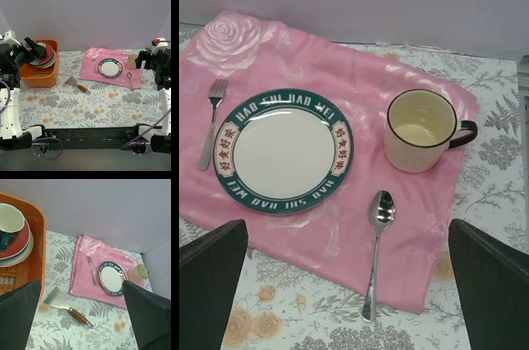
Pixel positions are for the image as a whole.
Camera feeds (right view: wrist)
the dark-rimmed white plate seen at <284, 150> L-R distance from jaws (meters) ... left: 0.10
required lateral move for the fork seen at <208, 147> ... left
axial distance tip to the cream mug seen at <418, 132> (meters) ... 0.31
remaining stroke from the jaw tips to the spoon seen at <377, 228> (meters) ... 0.18
the dark-rimmed white plate seen at <284, 150> approach-axis distance ahead of gripper (meters) ... 0.29
